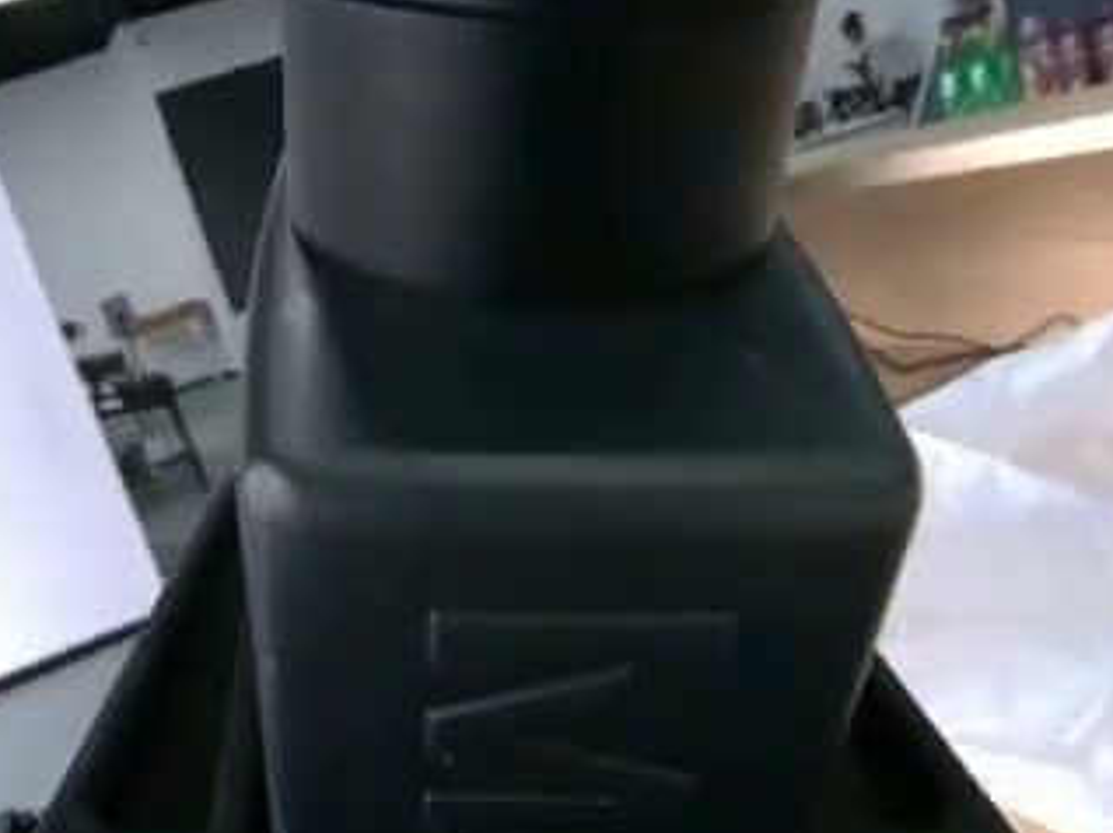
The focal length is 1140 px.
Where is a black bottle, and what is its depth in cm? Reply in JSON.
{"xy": [579, 488], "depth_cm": 5.9}
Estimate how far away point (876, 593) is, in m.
0.062
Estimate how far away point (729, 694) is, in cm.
6.5
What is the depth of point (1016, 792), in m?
0.338
